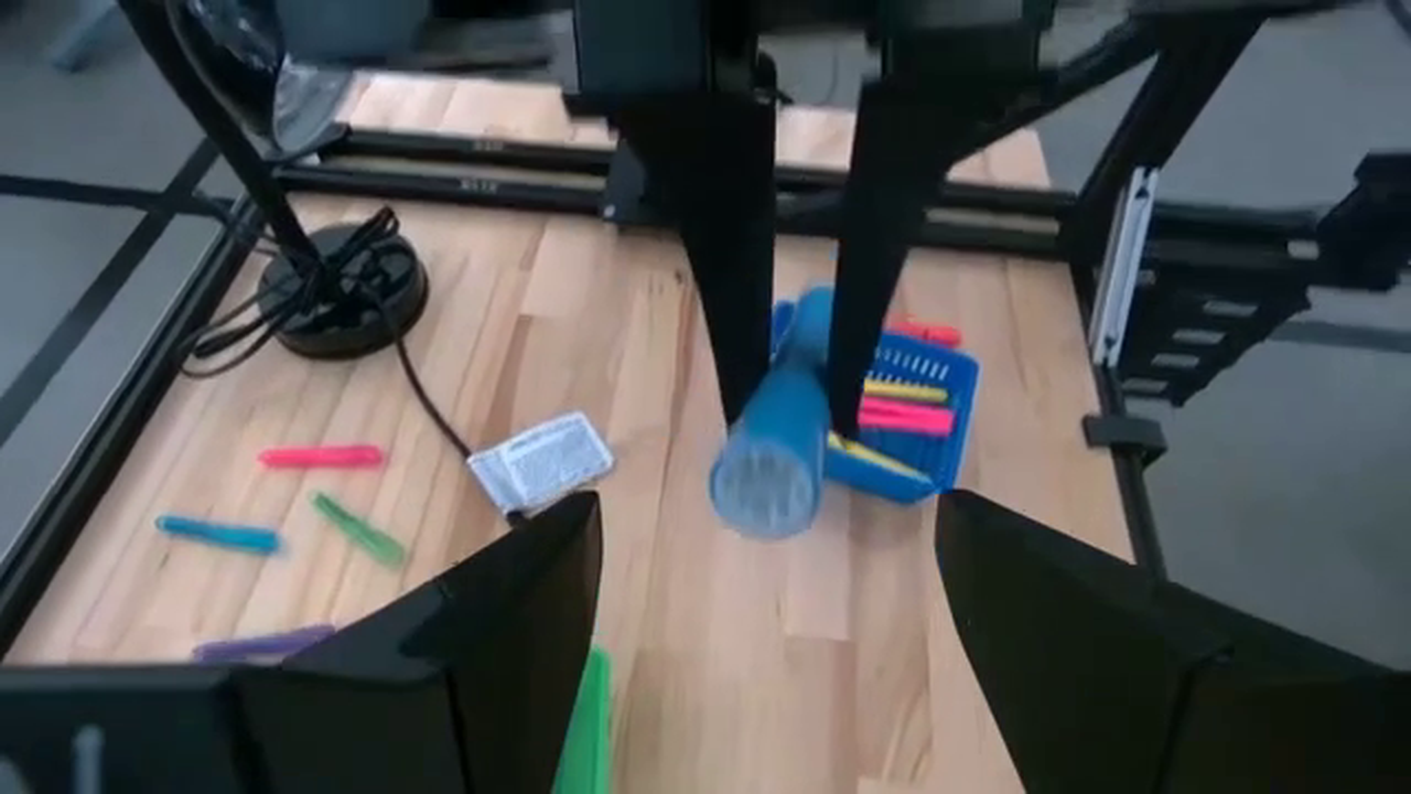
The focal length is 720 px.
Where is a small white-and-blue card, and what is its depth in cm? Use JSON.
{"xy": [545, 462], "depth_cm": 51.3}
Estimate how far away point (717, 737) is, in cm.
42.7
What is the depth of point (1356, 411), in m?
1.584
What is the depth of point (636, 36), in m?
0.117
